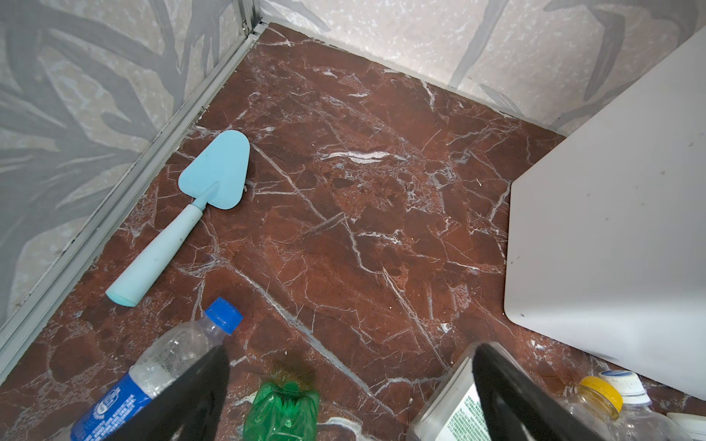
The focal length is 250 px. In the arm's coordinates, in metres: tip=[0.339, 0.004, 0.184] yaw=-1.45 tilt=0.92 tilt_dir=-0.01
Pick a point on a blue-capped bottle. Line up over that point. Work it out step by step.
Blue-capped bottle: at (167, 358)
Spot straight below the gripper: (319, 352)
Error right in the picture ~ -0.119 m
Error up in the picture ~ -0.002 m
Picture right, in the arm's axes = (cos(yaw), sin(yaw)) = (cos(-1.45), sin(-1.45)) = (0.121, -0.993)
Picture up, in the arm's axes = (-sin(yaw), cos(yaw)) = (0.993, 0.121)
Move = error right * picture right + error up * picture up = -0.119 * (0.121, -0.993) + (-0.002) * (0.993, 0.121) = (-0.016, 0.118) m
New position = tip + move = (0.339, 0.004) + (-0.016, 0.118) = (0.323, 0.122) m
Distance to move = sqrt((-0.016)**2 + 0.118**2) = 0.119 m
Already lined up (within 0.02 m)? 0.119 >= 0.02, so no
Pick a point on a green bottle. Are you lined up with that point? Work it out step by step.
Green bottle: at (282, 410)
Spot straight below the gripper: (319, 352)
Error right in the picture ~ -0.030 m
Error up in the picture ~ -0.037 m
Picture right, in the arm's axes = (cos(yaw), sin(yaw)) = (cos(-1.45), sin(-1.45)) = (0.121, -0.993)
Picture up, in the arm's axes = (-sin(yaw), cos(yaw)) = (0.993, 0.121)
Move = error right * picture right + error up * picture up = -0.030 * (0.121, -0.993) + (-0.037) * (0.993, 0.121) = (-0.040, 0.025) m
New position = tip + move = (0.339, 0.004) + (-0.040, 0.025) = (0.299, 0.029) m
Distance to move = sqrt((-0.040)**2 + 0.025**2) = 0.047 m
Lined up (within 0.02 m)? 0.047 >= 0.02, so no
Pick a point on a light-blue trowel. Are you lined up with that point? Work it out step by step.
Light-blue trowel: at (190, 221)
Spot straight below the gripper: (319, 352)
Error right in the picture ~ -0.144 m
Error up in the picture ~ 0.118 m
Picture right, in the arm's axes = (cos(yaw), sin(yaw)) = (cos(-1.45), sin(-1.45)) = (0.121, -0.993)
Picture up, in the arm's axes = (-sin(yaw), cos(yaw)) = (0.993, 0.121)
Move = error right * picture right + error up * picture up = -0.144 * (0.121, -0.993) + 0.118 * (0.993, 0.121) = (0.100, 0.157) m
New position = tip + move = (0.339, 0.004) + (0.100, 0.157) = (0.439, 0.161) m
Distance to move = sqrt(0.100**2 + 0.157**2) = 0.186 m
Lined up (within 0.02 m)? 0.186 >= 0.02, so no
